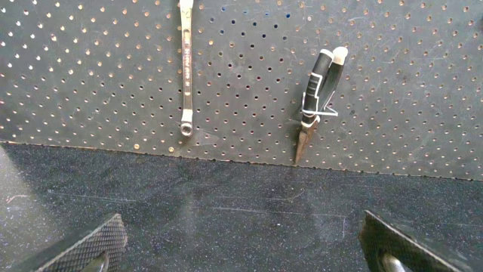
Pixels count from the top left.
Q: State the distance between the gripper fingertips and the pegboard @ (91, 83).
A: Approximately 32.3 centimetres
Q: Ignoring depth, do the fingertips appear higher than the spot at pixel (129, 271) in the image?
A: Yes
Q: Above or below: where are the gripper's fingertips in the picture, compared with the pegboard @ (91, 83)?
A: Below
